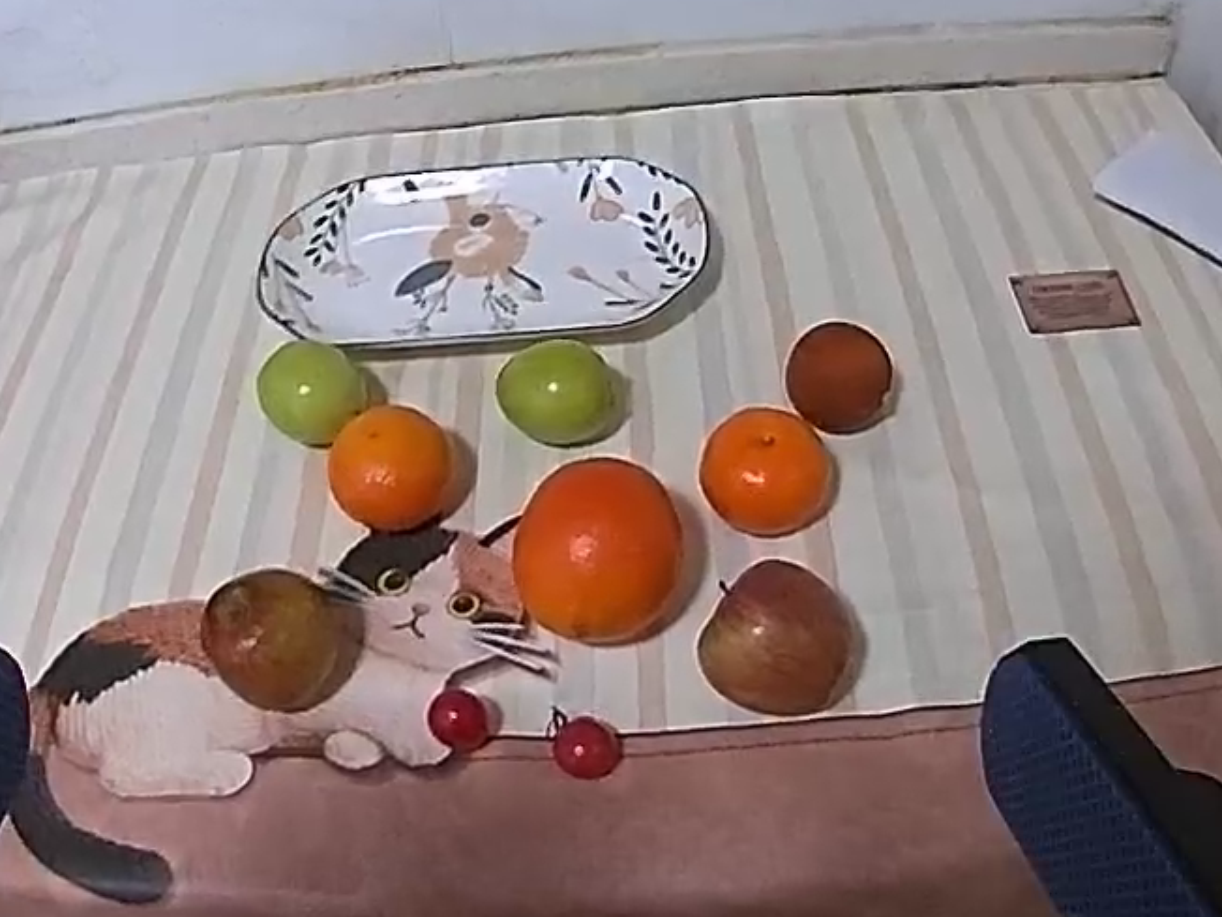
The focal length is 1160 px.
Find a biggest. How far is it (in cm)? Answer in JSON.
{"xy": [595, 550], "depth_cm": 50.1}
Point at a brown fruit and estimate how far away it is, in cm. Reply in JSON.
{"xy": [838, 374], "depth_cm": 57.8}
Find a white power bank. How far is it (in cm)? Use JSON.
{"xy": [1209, 212], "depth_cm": 66.2}
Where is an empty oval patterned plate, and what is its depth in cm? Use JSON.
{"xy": [488, 252], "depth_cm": 73.0}
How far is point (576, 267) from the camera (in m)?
0.709
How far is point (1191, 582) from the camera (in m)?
0.494
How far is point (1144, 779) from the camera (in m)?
0.084
